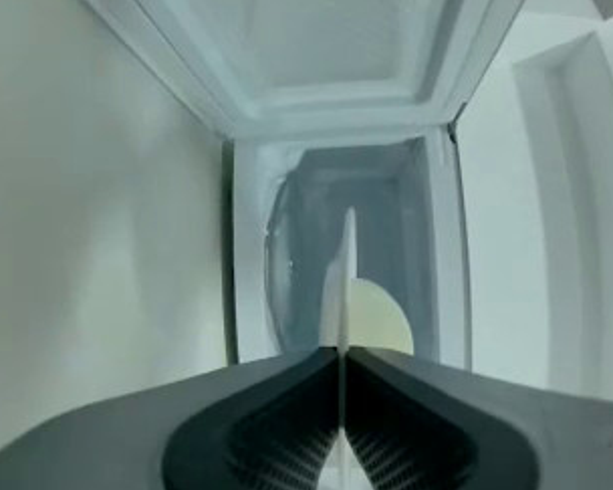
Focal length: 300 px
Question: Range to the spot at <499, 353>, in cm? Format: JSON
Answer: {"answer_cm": 58}

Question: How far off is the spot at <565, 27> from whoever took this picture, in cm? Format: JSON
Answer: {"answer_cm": 41}

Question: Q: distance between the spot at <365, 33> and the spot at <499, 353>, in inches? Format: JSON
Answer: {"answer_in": 27}

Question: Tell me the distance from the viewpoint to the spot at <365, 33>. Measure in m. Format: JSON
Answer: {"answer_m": 0.17}

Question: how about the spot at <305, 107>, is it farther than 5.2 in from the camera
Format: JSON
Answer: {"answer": true}

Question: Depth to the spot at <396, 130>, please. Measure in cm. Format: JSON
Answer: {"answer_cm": 28}

